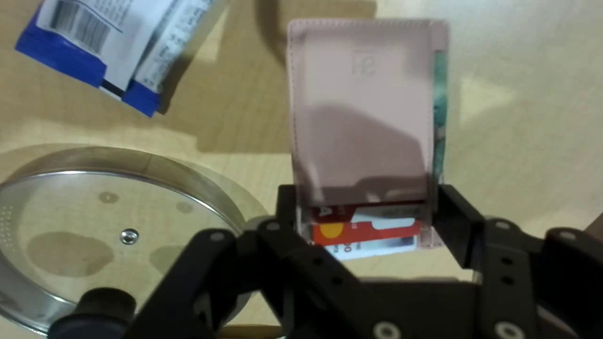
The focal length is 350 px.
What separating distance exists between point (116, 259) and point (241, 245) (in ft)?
0.768

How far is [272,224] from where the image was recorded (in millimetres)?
121

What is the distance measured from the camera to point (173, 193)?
26.3cm

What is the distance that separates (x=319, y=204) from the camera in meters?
0.153

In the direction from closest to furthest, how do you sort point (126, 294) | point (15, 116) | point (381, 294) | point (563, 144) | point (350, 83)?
point (381, 294), point (350, 83), point (15, 116), point (126, 294), point (563, 144)

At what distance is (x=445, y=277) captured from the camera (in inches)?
14.10

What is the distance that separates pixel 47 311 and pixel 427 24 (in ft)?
1.214

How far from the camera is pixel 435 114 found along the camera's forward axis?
0.489ft

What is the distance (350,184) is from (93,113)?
174 mm

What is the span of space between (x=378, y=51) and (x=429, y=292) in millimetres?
95

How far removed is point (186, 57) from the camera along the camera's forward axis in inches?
8.11

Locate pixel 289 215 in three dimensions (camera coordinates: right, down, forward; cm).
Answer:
(-0.5, 1.7, 13.1)

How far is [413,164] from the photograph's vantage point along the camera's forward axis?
0.151 metres

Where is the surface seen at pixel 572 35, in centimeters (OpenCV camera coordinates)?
(17.3, -8.7, 22.2)

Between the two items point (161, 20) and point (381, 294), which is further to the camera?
point (161, 20)

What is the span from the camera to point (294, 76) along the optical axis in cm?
14.3

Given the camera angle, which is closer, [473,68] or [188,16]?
[188,16]

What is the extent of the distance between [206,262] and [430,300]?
0.062 meters

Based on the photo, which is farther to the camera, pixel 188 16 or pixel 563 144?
pixel 563 144

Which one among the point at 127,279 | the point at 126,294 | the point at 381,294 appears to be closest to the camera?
the point at 381,294

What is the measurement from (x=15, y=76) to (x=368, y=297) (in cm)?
23.5

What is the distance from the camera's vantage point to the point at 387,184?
153 millimetres

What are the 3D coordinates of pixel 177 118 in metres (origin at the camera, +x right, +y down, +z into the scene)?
(-0.083, -0.034, 0.228)
